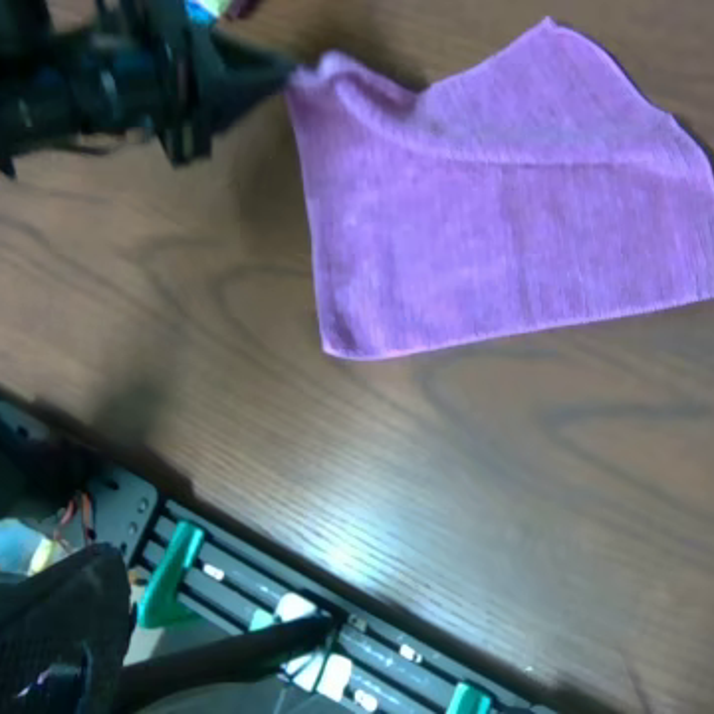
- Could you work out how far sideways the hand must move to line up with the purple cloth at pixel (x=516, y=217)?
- right 2.6 inches
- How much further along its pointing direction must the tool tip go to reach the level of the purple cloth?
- 16.0 inches
